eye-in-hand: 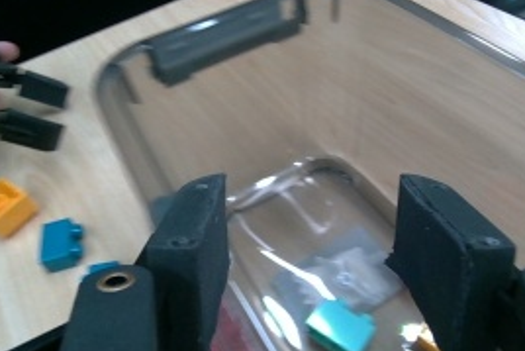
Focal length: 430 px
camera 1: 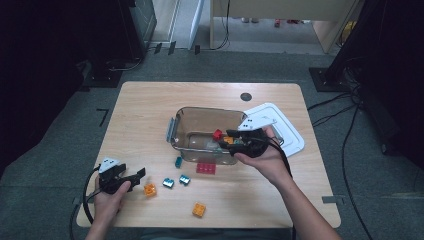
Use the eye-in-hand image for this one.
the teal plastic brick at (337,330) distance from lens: 22.7 cm
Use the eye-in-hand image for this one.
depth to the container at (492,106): 20.1 cm
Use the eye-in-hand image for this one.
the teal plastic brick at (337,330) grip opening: 3.2 cm
